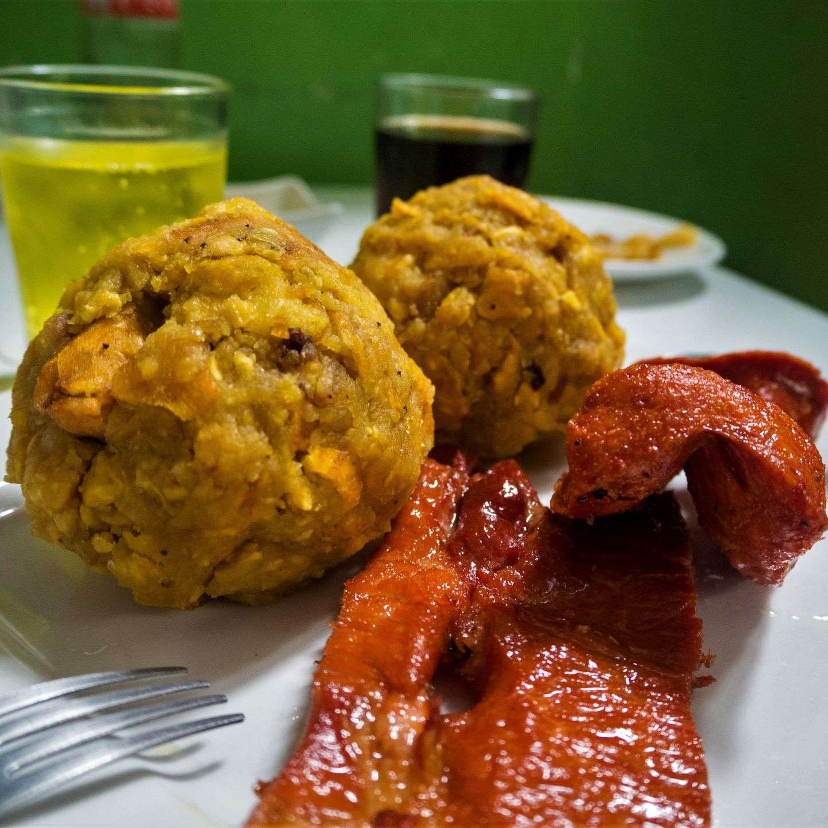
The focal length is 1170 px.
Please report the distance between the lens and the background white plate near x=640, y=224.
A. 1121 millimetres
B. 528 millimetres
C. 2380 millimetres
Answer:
B.
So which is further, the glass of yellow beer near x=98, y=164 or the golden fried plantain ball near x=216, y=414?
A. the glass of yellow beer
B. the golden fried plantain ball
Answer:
A.
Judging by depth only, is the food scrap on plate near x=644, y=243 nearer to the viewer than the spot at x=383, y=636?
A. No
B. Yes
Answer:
A.
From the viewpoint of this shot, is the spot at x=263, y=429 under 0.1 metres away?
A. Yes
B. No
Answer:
B.
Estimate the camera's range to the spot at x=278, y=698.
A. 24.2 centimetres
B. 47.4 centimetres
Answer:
A.
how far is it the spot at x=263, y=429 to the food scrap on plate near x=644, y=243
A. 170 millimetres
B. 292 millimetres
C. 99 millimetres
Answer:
B.
